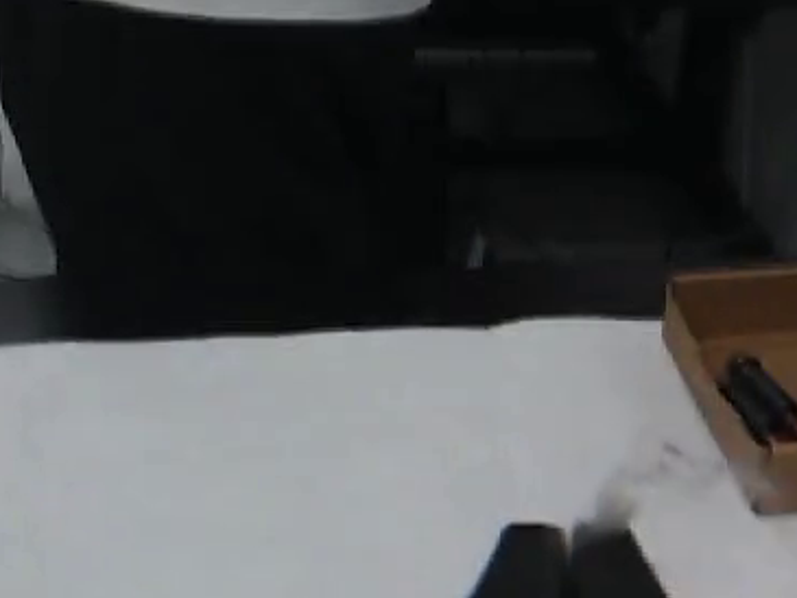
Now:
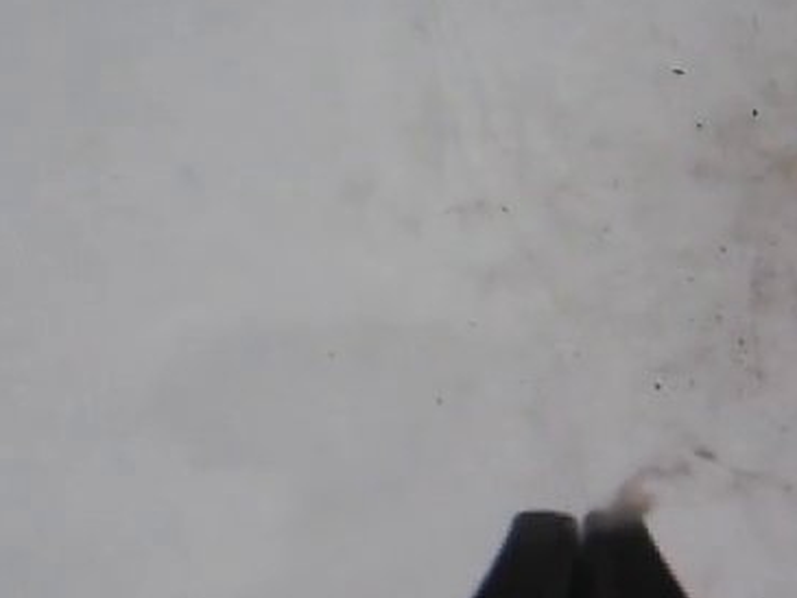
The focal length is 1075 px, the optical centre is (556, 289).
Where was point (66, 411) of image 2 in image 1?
out of view
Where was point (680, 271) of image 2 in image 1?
out of view
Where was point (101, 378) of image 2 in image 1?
out of view
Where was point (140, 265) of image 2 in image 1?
out of view
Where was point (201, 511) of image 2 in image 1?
out of view
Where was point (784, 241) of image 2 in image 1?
out of view
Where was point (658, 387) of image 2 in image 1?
out of view
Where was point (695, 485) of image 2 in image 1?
out of view
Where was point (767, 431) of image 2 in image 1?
out of view
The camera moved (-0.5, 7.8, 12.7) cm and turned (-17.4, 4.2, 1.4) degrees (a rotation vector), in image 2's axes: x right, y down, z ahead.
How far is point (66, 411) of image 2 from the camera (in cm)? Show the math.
Match in image 1: out of view, so can't triangulate
Depth ≈ 22.8 cm
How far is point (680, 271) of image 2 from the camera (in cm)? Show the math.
Match in image 1: out of view, so can't triangulate
Depth ≈ 27.6 cm
